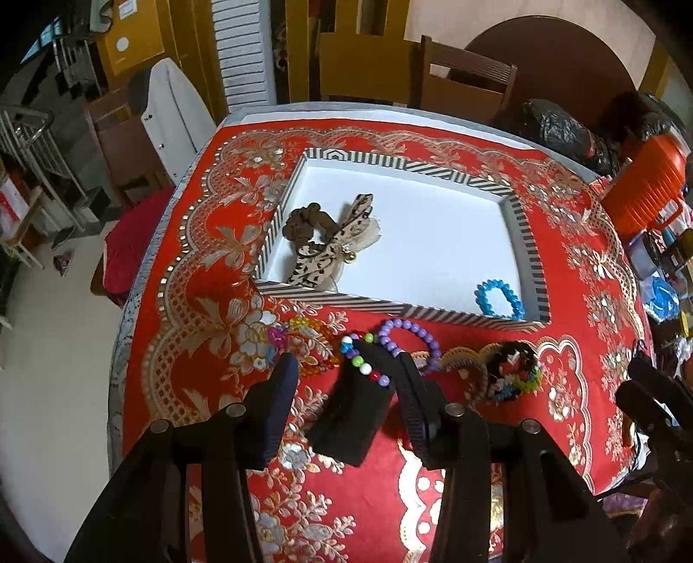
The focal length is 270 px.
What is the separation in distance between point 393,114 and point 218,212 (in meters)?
0.424

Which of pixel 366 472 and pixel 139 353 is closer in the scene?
pixel 366 472

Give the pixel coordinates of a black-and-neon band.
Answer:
[513, 375]

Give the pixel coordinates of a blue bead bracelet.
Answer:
(498, 299)

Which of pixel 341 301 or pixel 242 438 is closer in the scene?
pixel 242 438

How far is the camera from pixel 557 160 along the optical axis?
20.38 inches

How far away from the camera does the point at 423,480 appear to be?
7.80 inches

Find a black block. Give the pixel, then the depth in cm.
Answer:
(351, 419), 20.3 cm

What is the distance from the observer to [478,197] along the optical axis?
1.214ft

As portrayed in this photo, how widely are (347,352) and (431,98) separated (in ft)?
3.069

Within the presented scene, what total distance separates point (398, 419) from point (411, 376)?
158 mm

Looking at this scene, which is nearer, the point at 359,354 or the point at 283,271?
the point at 359,354

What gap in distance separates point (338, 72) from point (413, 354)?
0.986 meters

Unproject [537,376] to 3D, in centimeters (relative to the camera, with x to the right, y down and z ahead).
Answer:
(21.7, 9.8, 23.5)

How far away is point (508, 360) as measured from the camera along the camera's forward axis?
0.256 meters

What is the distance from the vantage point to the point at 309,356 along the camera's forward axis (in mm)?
251

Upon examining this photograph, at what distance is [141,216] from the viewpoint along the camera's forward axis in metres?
0.745

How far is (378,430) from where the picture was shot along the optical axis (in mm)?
221

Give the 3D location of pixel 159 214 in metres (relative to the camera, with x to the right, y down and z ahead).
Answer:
(-0.667, -0.271, 0.746)

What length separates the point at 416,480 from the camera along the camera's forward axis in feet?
0.652

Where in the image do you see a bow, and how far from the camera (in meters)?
(329, 245), 0.281 meters

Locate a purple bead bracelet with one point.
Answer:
(409,334)
